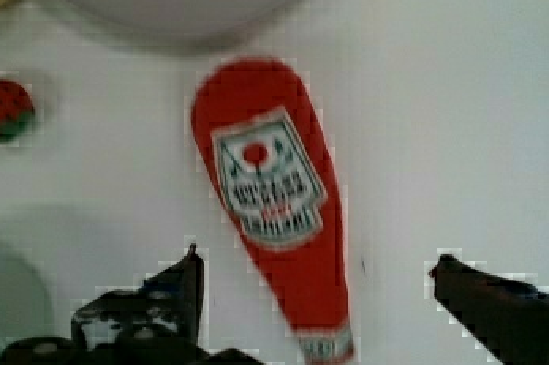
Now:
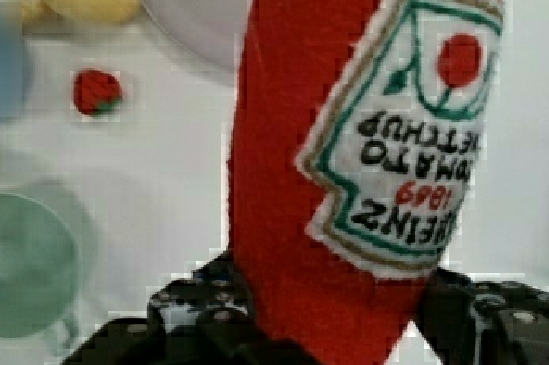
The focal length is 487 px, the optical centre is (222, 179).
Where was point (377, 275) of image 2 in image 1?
moved
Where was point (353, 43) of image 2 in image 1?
moved
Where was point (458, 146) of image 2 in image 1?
moved
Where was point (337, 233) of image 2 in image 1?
moved
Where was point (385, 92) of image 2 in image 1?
moved
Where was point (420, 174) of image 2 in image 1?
moved
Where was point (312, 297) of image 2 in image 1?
moved
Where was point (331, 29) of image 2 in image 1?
moved
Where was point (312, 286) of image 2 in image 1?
moved
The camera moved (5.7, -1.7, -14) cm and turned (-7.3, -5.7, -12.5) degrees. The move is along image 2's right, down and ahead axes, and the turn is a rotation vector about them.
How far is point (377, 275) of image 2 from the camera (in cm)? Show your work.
Same point in image 1: it moved, so can't triangulate
Estimated depth ≈ 12.4 cm
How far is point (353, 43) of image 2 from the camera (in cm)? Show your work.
Same point in image 1: it moved, so can't triangulate
Estimated depth ≈ 10.2 cm
